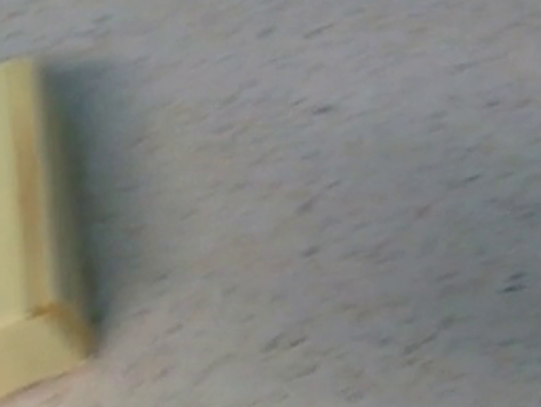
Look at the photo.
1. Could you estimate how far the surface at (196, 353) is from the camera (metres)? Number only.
0.29
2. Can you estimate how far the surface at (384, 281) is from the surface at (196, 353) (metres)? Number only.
0.07
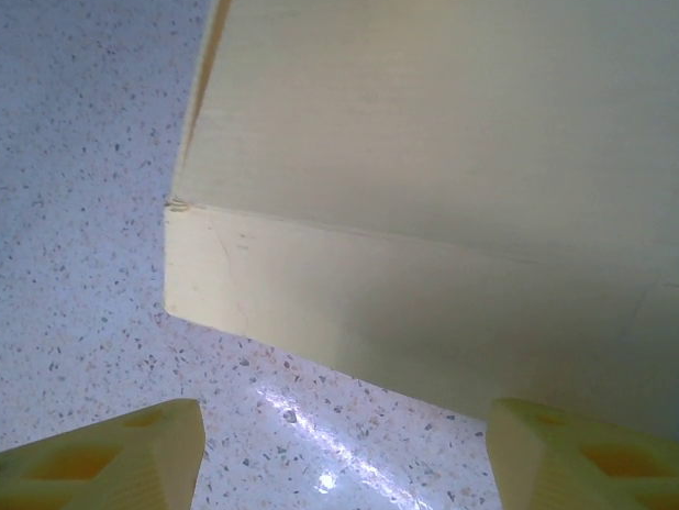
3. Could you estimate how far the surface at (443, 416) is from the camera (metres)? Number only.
0.14
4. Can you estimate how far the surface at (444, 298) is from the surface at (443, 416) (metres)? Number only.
0.06
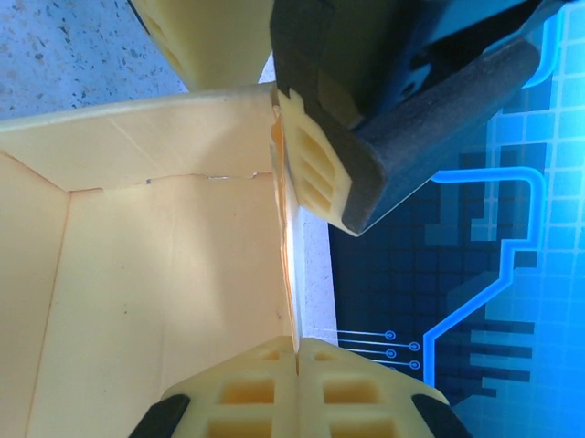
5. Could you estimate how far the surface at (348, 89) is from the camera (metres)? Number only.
0.04
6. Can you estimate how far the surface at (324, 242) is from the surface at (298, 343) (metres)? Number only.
0.46
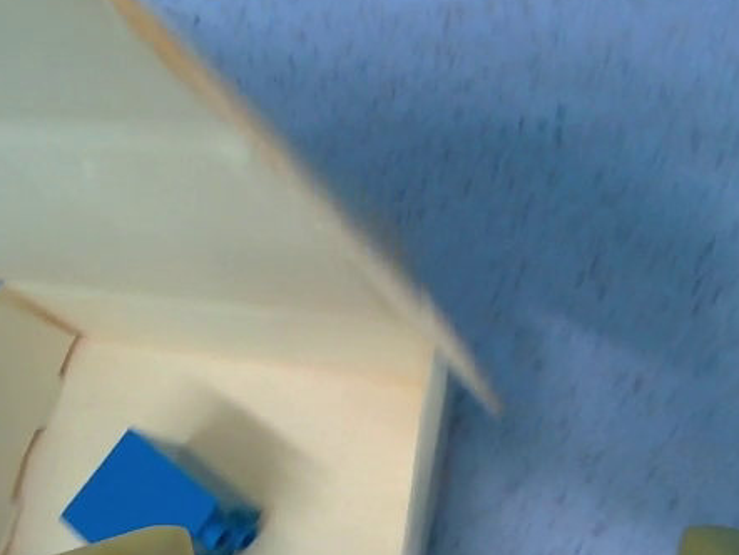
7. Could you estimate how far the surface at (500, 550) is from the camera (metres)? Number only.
0.19
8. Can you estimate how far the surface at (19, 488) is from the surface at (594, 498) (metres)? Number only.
0.20
